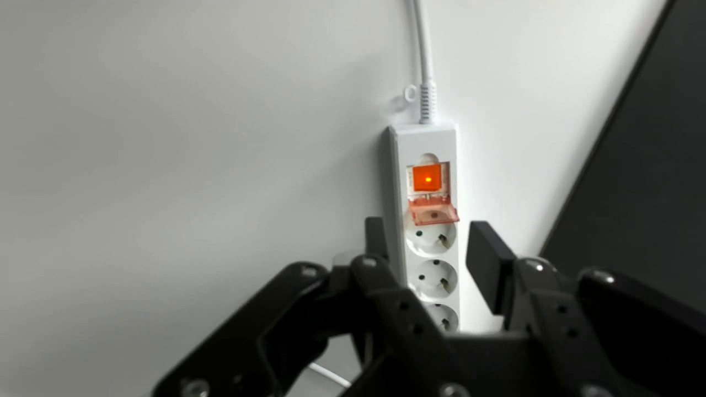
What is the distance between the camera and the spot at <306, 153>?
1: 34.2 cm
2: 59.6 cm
1
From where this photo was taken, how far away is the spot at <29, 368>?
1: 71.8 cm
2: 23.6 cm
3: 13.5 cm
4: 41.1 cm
4
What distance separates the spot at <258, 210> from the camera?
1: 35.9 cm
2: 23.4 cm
1
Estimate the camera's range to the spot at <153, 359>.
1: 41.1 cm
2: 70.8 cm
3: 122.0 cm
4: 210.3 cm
1
